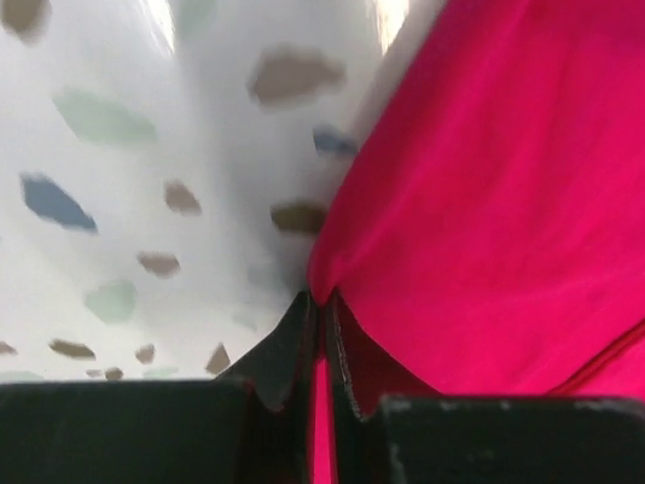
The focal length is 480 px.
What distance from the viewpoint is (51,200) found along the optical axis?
0.376 ft

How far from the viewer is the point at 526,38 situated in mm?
101

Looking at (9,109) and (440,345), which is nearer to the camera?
(9,109)

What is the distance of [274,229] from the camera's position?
12.8cm

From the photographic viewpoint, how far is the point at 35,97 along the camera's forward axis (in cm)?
9.7

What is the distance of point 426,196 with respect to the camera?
125mm

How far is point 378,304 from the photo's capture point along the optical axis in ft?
0.491

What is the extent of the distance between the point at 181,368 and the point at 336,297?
0.233 feet

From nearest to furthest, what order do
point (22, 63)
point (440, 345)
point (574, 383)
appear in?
point (22, 63) < point (440, 345) < point (574, 383)

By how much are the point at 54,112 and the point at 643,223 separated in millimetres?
161

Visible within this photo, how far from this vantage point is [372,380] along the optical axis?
78 millimetres

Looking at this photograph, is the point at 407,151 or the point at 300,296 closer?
the point at 407,151

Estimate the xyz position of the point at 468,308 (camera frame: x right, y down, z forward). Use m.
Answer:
(0.048, 0.022, 0.156)

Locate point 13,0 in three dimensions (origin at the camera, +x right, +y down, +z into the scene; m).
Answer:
(-0.056, -0.044, 0.085)

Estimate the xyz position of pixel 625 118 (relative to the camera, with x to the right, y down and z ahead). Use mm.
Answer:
(76, -31, 117)

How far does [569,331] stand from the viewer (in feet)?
0.580

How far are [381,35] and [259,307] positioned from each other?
88mm

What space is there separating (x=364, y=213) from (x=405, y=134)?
0.076 ft

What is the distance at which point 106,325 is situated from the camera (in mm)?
147

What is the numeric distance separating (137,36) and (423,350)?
13.4 cm

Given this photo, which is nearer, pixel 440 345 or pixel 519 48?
pixel 519 48

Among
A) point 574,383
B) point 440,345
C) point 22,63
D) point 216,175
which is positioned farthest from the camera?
point 574,383

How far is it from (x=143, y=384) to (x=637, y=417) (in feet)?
0.113
